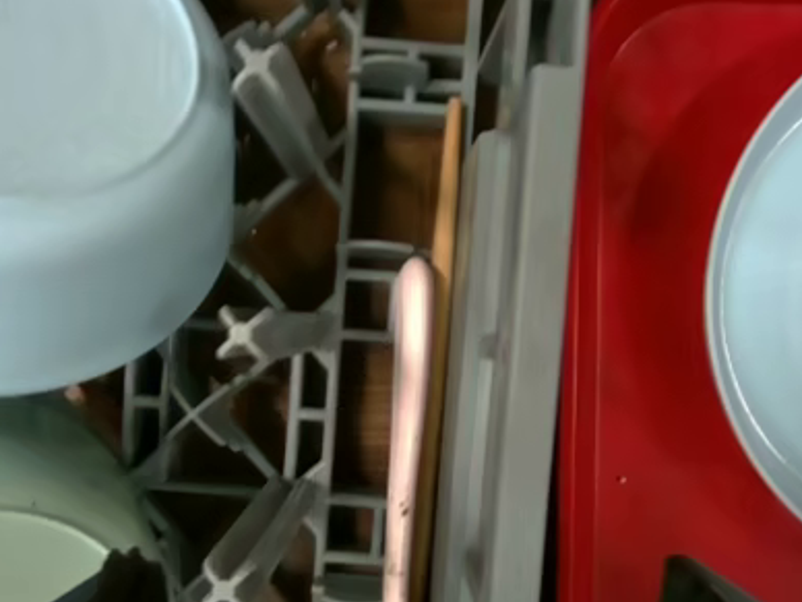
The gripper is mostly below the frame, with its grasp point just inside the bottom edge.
Operator: Forward gap along the gripper's pointing direction between gripper tips and the red tray at <703, 42>, in cm?
Robot: ~17.4 centimeters
Operator: Is the red tray at <703, 42> left or right of the robot hand?
Robot: Right
Operator: Give the vertical distance between the gripper's pointing direction and the red tray at <703, 42> in the hand-mounted camera view. [cm]
Robot: 6.8 centimeters up
